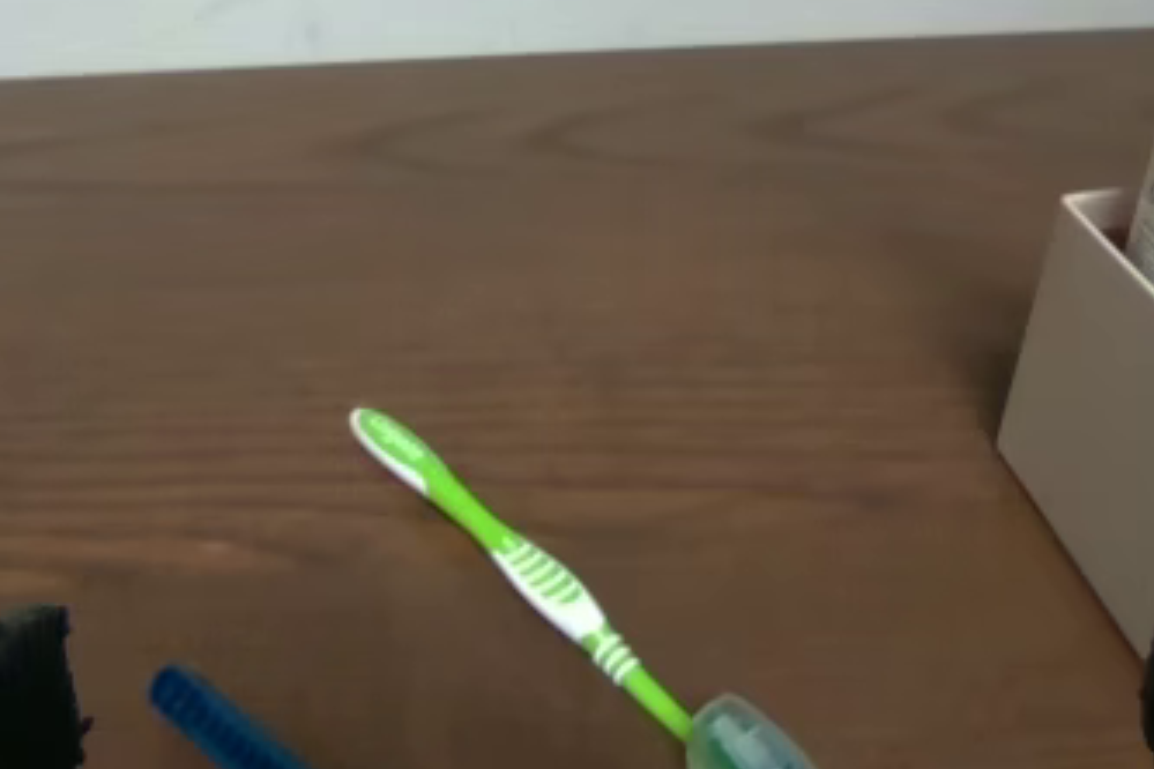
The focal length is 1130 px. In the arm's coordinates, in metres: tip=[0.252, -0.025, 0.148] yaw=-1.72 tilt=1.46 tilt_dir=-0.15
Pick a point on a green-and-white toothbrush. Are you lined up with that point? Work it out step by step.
Green-and-white toothbrush: at (545, 576)
Spot straight below the gripper: below the image
Offset right in the image ≈ -0.006 m
Offset up in the image ≈ 0.142 m
Image right, in the arm's axes = (cos(yaw), sin(yaw)) = (cos(-1.72), sin(-1.72)) = (-0.149, -0.989)
Image up, in the arm's axes = (-sin(yaw), cos(yaw)) = (0.989, -0.149)
Move = offset right * image right + offset up * image up = -0.006 * (-0.149, -0.989) + 0.142 * (0.989, -0.149) = (0.141, -0.015) m
Goal = tip + move = (0.252, -0.025) + (0.141, -0.015) = (0.393, -0.040) m
Distance to move = sqrt(0.141^2 + (-0.015)^2) = 0.142 m
Lined up (within 0.02 m)? 0.142 >= 0.02, so no
